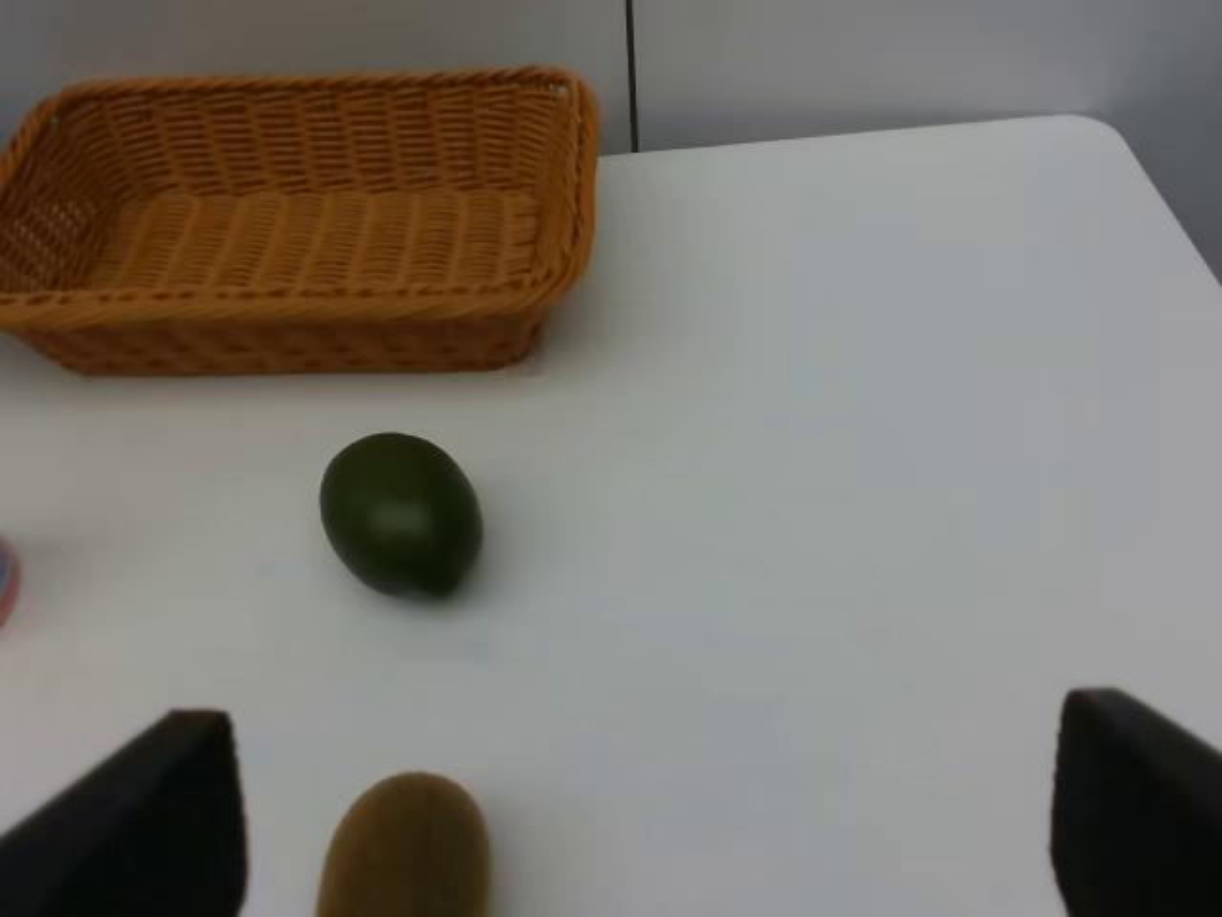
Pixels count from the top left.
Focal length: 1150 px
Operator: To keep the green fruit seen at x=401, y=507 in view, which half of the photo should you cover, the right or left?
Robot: right
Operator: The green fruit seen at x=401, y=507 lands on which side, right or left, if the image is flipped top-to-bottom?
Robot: left
